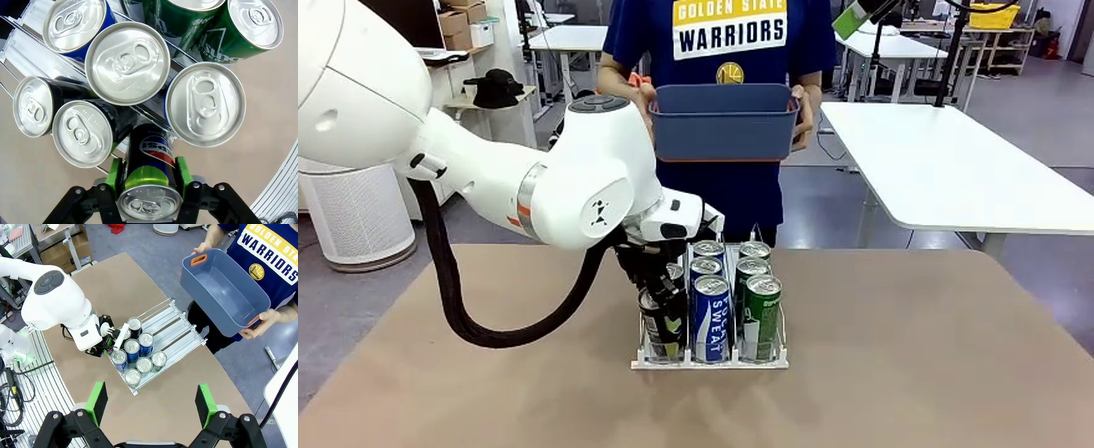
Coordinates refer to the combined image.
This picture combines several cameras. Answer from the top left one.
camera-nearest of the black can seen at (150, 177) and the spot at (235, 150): black can seen at (150, 177)
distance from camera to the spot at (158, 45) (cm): 9.5
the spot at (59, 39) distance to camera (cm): 9.8
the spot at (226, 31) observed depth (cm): 10.4
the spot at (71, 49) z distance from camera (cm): 9.9
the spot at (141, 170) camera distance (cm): 11.5
